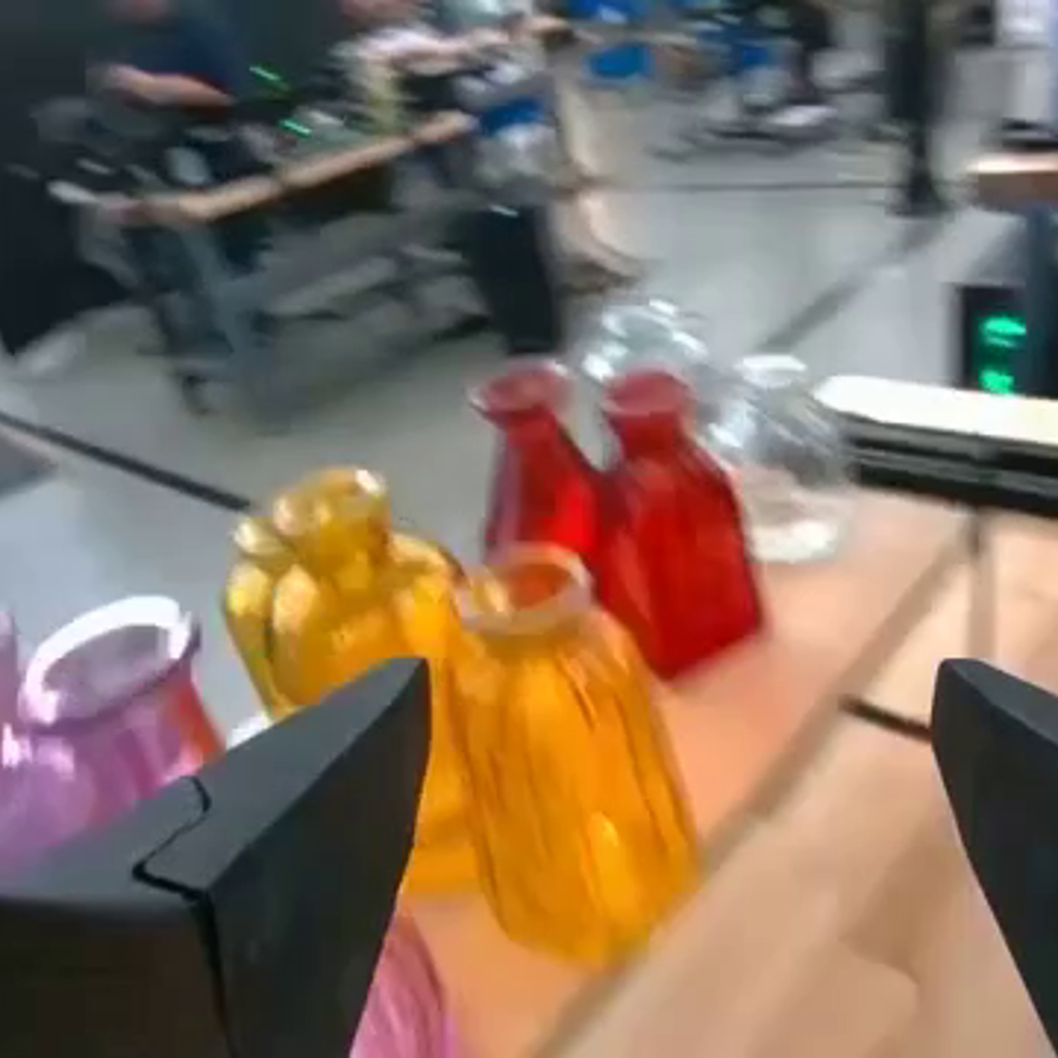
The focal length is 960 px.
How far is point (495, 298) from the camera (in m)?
3.805
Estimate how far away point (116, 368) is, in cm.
473.8
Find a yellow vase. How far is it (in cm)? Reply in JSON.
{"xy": [586, 824], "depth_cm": 24.8}
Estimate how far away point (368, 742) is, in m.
0.084
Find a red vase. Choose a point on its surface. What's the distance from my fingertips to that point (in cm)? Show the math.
Where the fingertips would meet: at (696, 703), depth: about 11.0 cm
Red vase: at (677, 589), depth: about 35.4 cm
Ahead = object depth - fingertip depth = 35.4 - 11.0 = 24.4 cm
Right of the fingertips: about 1.5 cm
Down from the fingertips: about 0.0 cm
Straight-line distance = sqrt(ahead^2 + right^2 + down^2) = sqrt(24.4^2 + 1.5^2 + 0.0^2) = 24.4 cm
